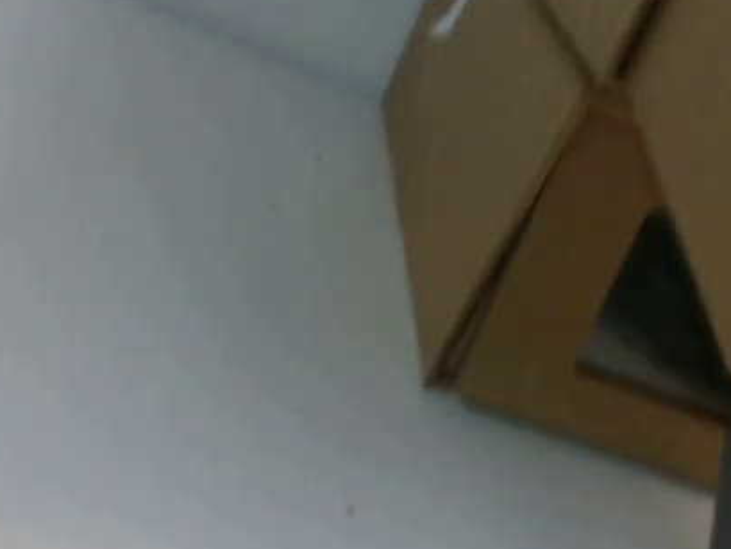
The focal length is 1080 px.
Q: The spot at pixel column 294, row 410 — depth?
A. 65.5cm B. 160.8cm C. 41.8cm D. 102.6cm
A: C. 41.8cm
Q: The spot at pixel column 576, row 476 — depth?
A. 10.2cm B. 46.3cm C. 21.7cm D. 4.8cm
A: B. 46.3cm
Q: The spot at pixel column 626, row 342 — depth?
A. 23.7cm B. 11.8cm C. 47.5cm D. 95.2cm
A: C. 47.5cm
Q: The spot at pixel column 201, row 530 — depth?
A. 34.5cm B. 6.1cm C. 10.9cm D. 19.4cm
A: A. 34.5cm
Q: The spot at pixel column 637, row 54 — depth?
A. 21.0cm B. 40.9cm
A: B. 40.9cm
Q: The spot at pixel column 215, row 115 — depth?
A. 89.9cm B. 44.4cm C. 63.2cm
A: C. 63.2cm
